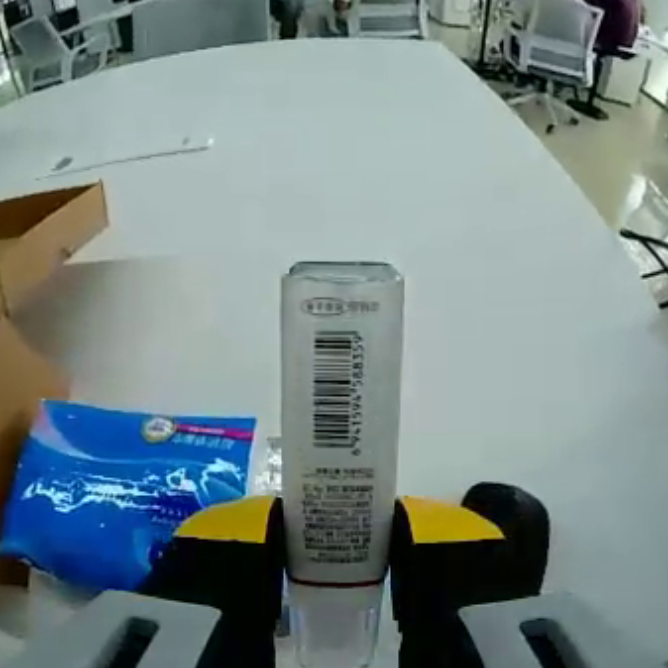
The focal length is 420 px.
The tube at (339, 306): how wide in cm? 2.6 cm.
In this image, which is closer: the tube at (339, 306) or the blue wipes pack at (111, 482)? The tube.
